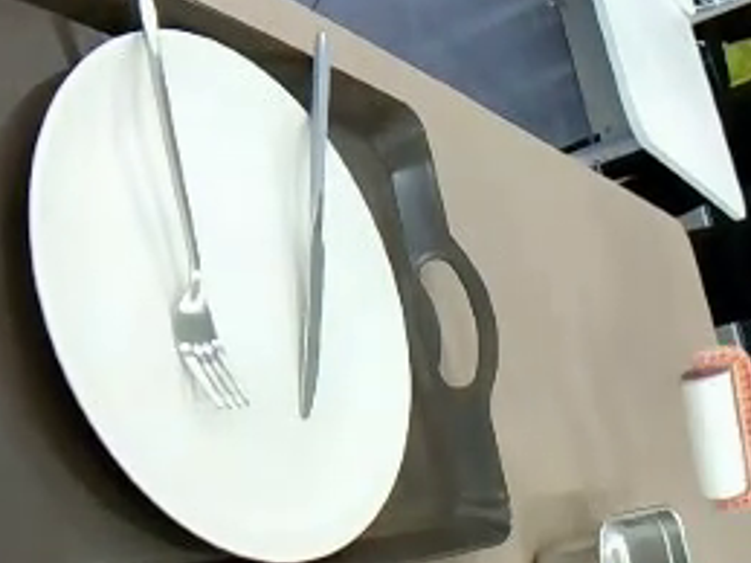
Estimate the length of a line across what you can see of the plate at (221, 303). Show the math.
Real size ≈ 25.1 cm
Edge pixels: (96, 50), (344, 546)
Apparent size = √((344 - 96)² + (546 - 50)²) = 555 px
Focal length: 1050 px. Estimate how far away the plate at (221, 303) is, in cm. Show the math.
Distance from the camera = focal length · real size / apparent size = 1050 · 25.1 / 555 = 47.5 cm
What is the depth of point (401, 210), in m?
0.660
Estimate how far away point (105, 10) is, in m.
0.460
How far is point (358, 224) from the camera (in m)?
0.583
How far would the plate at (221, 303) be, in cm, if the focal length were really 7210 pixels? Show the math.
Distance from the camera = focal length · real size / apparent size = 7210 · 25.1 / 555 = 326.1 cm
